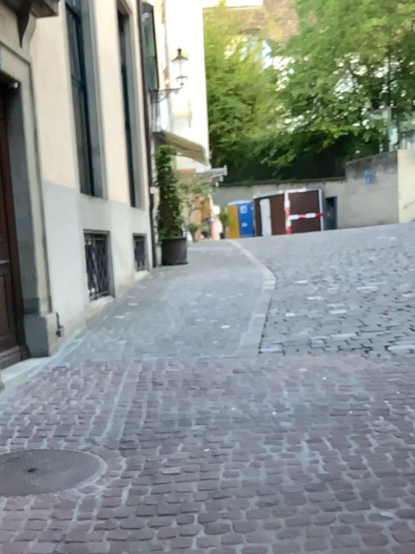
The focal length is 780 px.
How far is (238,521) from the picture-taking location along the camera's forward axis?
121 inches

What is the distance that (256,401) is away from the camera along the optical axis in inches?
189

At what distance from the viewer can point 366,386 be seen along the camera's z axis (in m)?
4.89

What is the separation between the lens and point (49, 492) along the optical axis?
352 cm

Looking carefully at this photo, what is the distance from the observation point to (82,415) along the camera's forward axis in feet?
15.4

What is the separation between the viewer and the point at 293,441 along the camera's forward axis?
4.01 metres
